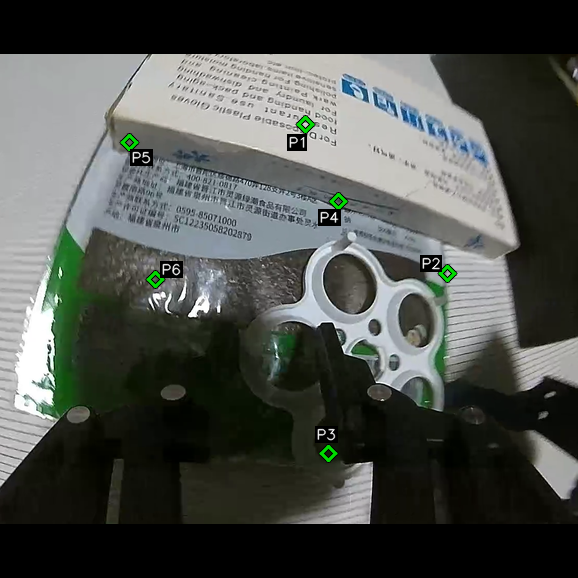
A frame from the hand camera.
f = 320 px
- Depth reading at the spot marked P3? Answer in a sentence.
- In this image, the depth of the spot marked P3 is roughly 14.1 cm.
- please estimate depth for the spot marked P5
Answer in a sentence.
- In this image, the depth of the spot marked P5 is roughly 13.3 cm.
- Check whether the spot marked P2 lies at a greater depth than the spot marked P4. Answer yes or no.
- yes
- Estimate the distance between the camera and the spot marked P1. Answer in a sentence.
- The scene depth at the spot marked P1 is 15.0 cm.
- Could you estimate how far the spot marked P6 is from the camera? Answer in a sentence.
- The depth of the spot marked P6 is 13.4 cm.
